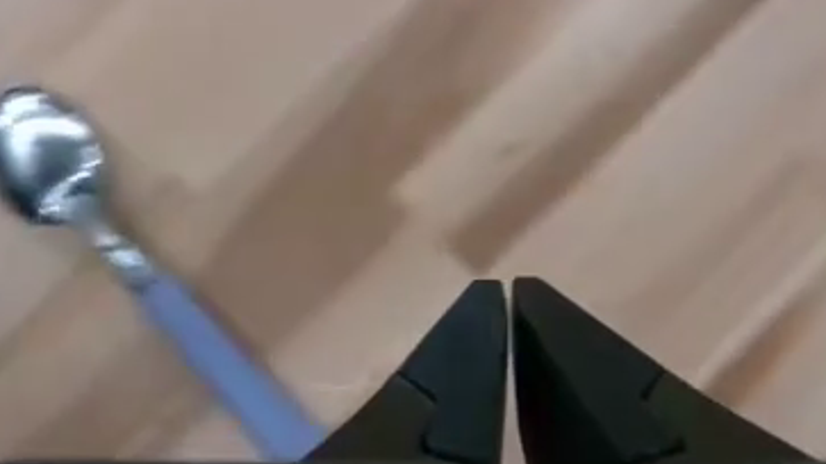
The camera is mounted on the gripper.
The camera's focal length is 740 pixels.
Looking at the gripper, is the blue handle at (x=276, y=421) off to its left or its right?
left
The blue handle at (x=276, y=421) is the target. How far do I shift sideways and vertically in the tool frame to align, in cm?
7 left / 10 down
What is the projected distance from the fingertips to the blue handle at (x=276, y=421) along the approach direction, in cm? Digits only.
11
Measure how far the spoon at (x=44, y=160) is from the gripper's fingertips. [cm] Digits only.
19
